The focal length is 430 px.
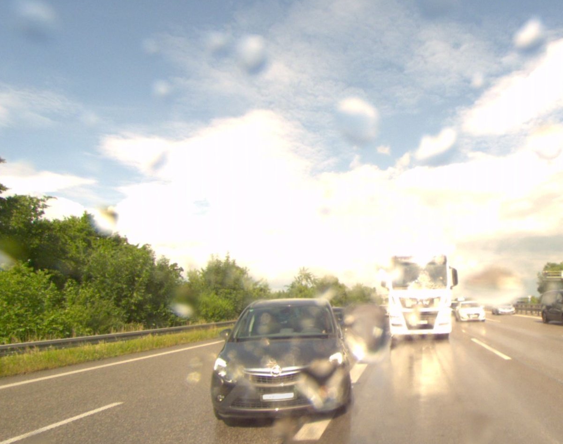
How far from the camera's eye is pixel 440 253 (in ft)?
52.3

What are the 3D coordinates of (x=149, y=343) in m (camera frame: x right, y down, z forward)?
(-4.92, 4.91, 18.66)

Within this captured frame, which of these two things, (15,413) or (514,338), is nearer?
(15,413)

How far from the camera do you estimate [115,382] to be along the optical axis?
10952 mm

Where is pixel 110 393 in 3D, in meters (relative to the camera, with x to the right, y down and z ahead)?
(-3.33, 3.54, 9.64)

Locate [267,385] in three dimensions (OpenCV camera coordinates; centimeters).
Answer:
(-14, 191, 505)

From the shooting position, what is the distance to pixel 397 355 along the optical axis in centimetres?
1522

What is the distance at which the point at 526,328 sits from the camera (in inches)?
742

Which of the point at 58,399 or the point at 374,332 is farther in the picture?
the point at 374,332

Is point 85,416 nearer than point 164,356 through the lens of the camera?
Yes

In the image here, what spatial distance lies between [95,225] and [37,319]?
16.1 m

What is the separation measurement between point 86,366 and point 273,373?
1150 cm

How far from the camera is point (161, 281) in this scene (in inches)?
1154

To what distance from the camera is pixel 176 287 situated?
2834 centimetres

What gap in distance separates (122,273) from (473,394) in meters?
20.4

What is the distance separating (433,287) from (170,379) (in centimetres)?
955

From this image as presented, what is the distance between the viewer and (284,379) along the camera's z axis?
16.7 feet

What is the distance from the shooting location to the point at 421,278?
17696 mm

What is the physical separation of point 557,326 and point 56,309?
72.7ft

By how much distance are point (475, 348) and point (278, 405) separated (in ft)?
32.6

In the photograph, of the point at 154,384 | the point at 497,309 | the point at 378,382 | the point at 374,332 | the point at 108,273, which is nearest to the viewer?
the point at 378,382

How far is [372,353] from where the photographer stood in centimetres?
1287

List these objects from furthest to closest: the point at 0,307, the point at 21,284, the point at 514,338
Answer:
1. the point at 21,284
2. the point at 0,307
3. the point at 514,338
